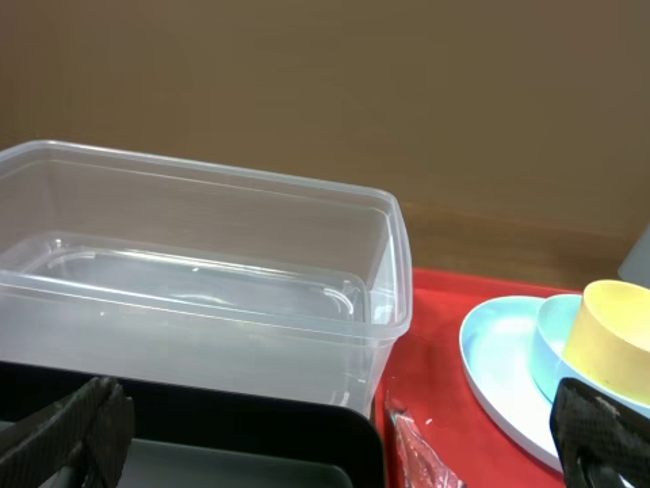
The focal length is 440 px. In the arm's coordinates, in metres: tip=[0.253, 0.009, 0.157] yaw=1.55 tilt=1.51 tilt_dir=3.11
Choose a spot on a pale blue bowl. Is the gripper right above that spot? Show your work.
Pale blue bowl: at (557, 355)
Going straight down, the gripper lands: below the image
Offset right in the image ≈ 0.166 m
Offset up in the image ≈ 0.158 m
Image right, in the arm's axes = (cos(yaw), sin(yaw)) = (cos(1.55), sin(1.55)) = (0.021, 1.000)
Image up, in the arm's axes = (-sin(yaw), cos(yaw)) = (-1.000, 0.021)
Move = offset right × image right + offset up × image up = 0.166 × (0.021, 1.000) + 0.158 × (-1.000, 0.021) = (-0.155, 0.169) m
Goal = tip + move = (0.253, 0.009) + (-0.155, 0.169) = (0.098, 0.178) m
Length of the move = √((-0.155)² + 0.169²) = 0.229 m
Lined up (within 0.02 m)? 0.229 ≥ 0.02, so no
